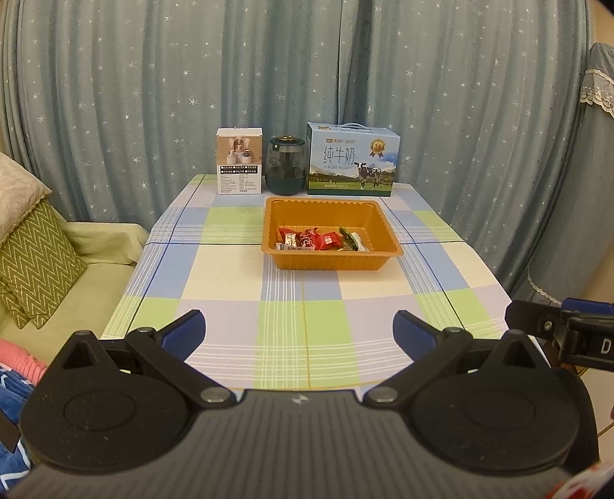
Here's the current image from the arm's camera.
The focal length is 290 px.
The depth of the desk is 48.9 centimetres.
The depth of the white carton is 79.3 centimetres.
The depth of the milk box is 82.2 centimetres.
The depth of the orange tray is 59.7 centimetres.
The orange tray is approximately 27.5 centimetres in width.
